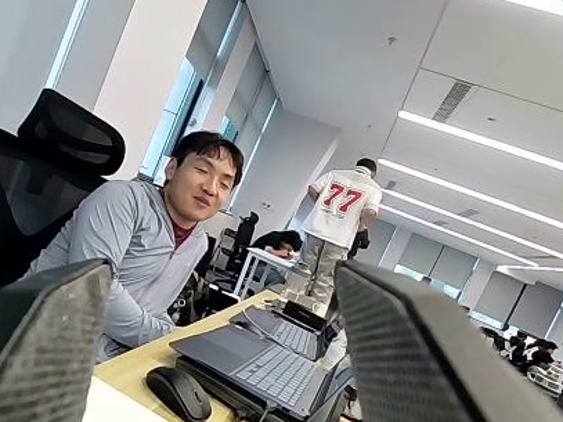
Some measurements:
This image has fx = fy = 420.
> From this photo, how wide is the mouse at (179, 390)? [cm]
Looks like 5.7 centimeters.
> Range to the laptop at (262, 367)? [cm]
Somewhere near 77.9 centimeters.
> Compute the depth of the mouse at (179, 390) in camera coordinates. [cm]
The camera is 58.2 centimeters from the mouse at (179, 390).
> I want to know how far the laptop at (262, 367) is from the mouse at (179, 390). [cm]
~23.9 centimeters
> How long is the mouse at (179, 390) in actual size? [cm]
I'd put the mouse at (179, 390) at 10.1 centimeters.
